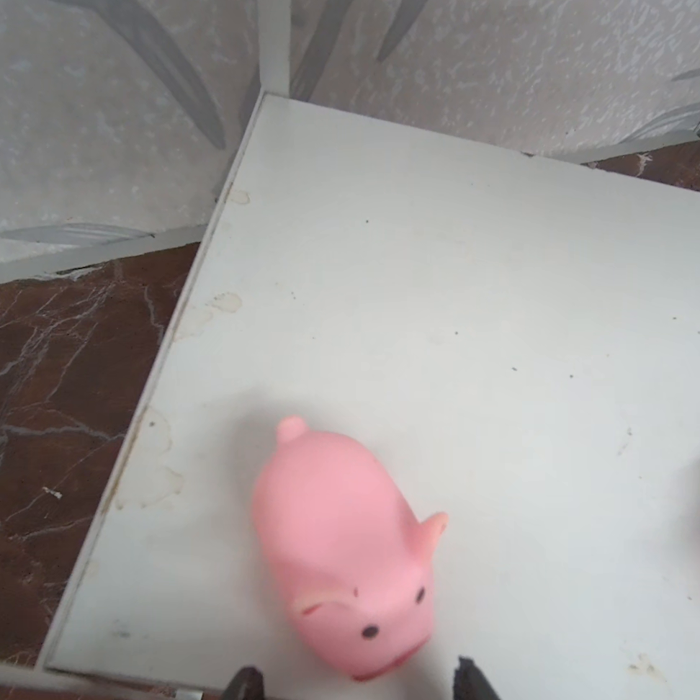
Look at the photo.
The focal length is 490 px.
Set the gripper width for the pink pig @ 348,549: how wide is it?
2.9 centimetres.
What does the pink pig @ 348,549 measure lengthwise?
4.2 centimetres.
